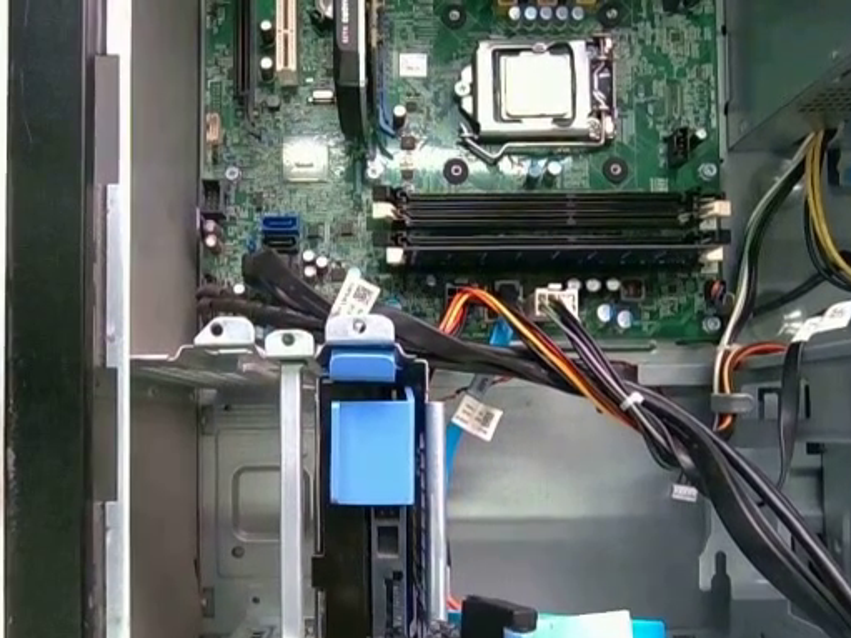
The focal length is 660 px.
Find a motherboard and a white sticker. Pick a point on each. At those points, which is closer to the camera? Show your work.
Motherboard: at (517, 149), depth ~ 30.8 cm
White sticker: at (475, 417), depth ~ 26.9 cm
Compare the depths: 26.9 < 30.8
Answer: white sticker
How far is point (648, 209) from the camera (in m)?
0.300
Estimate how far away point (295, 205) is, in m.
0.308
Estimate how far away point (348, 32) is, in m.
0.242
